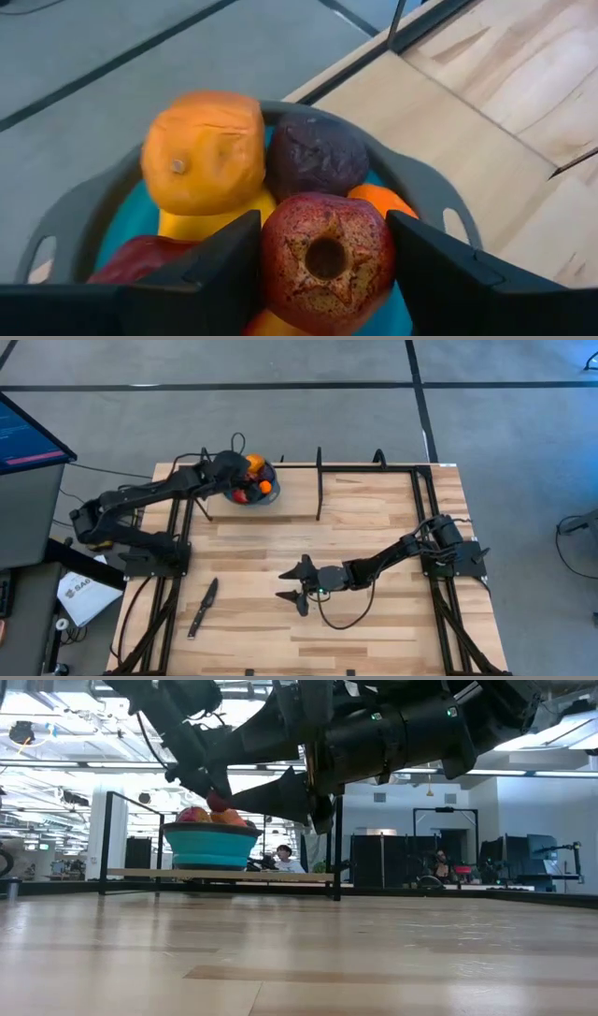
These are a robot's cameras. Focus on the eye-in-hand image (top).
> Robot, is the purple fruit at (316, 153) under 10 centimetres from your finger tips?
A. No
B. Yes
B
